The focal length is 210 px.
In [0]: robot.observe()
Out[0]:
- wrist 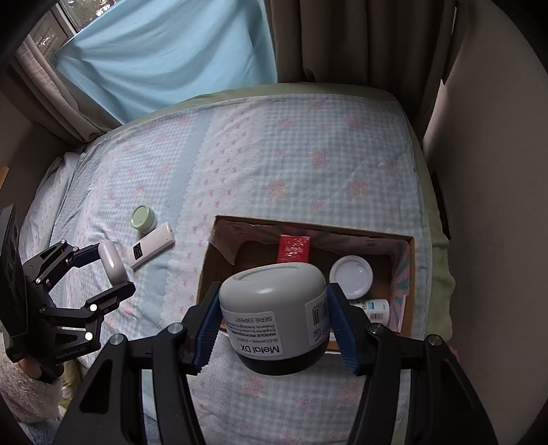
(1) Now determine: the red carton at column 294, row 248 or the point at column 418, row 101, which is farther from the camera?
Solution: the point at column 418, row 101
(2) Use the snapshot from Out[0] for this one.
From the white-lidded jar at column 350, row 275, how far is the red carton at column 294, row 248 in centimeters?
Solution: 10.3 centimetres
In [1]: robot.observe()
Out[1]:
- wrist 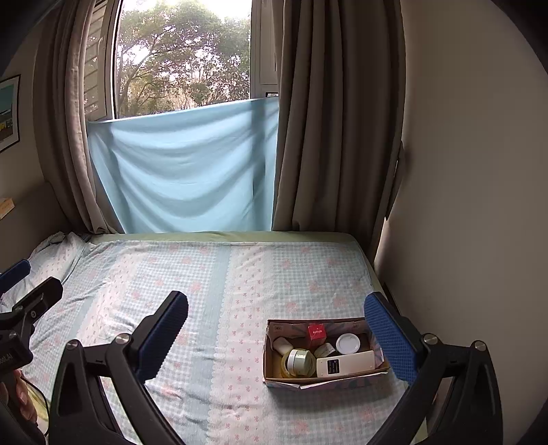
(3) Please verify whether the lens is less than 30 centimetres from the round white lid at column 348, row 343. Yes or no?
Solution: no
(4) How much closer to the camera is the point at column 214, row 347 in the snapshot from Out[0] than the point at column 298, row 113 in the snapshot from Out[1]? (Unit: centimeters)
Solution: 37.0 centimetres
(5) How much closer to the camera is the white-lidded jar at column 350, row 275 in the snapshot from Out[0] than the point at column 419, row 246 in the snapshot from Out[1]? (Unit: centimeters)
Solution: 39.3 centimetres
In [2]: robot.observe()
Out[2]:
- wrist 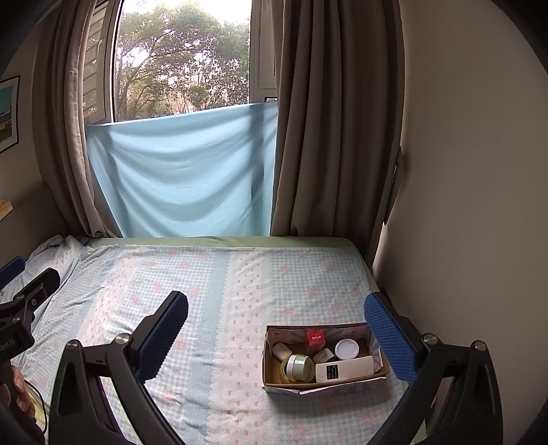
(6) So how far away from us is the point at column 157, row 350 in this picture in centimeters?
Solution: 7.4 centimetres
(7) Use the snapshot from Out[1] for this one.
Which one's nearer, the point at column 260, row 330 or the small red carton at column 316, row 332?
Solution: the small red carton at column 316, row 332
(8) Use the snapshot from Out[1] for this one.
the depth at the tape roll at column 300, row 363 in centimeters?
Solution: 44.3 centimetres
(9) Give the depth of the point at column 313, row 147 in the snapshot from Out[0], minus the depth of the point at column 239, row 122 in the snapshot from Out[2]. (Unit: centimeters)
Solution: -47.0 centimetres
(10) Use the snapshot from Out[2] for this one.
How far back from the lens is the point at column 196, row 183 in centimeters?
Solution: 109.7 centimetres
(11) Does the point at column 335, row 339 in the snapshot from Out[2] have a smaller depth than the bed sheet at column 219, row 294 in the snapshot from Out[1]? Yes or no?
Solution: yes
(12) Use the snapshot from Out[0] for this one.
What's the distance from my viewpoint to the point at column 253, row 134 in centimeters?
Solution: 51.3 centimetres
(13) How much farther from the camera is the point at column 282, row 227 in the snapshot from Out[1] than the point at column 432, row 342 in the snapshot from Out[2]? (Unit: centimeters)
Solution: 101.3 centimetres
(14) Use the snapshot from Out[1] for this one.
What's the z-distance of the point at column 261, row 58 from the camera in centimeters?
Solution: 75.6 centimetres
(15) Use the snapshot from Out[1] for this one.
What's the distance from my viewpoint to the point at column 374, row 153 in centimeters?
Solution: 80.9 centimetres
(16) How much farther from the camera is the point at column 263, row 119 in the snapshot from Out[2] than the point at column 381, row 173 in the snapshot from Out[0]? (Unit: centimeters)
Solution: 51.8 centimetres
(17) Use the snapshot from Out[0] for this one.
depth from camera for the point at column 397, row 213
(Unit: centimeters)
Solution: 37.5 centimetres
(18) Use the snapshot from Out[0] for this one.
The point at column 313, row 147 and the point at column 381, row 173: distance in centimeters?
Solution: 16.8 centimetres
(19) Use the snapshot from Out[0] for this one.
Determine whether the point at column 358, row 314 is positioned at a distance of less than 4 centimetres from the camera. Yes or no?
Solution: no
